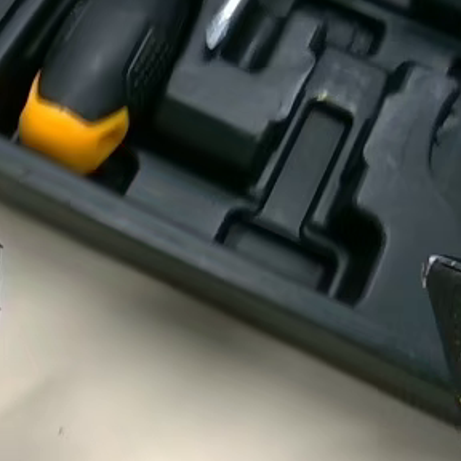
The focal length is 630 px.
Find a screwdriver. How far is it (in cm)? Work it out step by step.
Position in the image: (111, 58)
Edges: (80, 2), (174, 53)
Apparent size = √((174 − 80)² + (53 − 2)²) = 107 px
Real size ≈ 2.5 cm
Depth = focal length × real size ÷ apparent size = 630 × 2.5 ÷ 107 = 14.7 cm
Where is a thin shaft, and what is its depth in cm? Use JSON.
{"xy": [231, 8], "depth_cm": 15.2}
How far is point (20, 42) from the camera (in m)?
0.143
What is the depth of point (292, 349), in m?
0.142
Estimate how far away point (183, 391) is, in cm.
13.7
